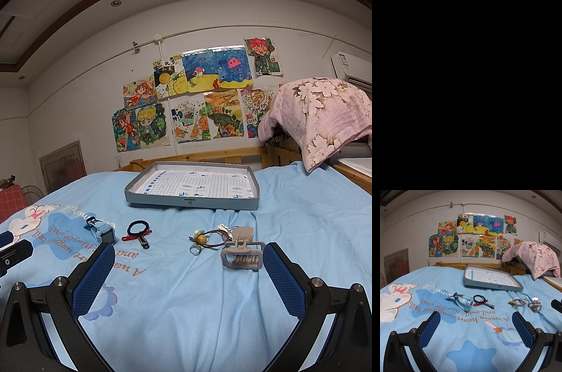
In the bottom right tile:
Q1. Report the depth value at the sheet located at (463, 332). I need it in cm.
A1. 17.8cm

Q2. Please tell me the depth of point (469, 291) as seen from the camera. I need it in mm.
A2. 405mm

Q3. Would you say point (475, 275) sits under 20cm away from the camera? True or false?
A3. false

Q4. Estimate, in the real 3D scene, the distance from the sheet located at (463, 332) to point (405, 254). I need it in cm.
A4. 170.2cm

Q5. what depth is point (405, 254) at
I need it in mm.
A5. 1214mm

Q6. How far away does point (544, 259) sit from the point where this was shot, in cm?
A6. 52.3cm

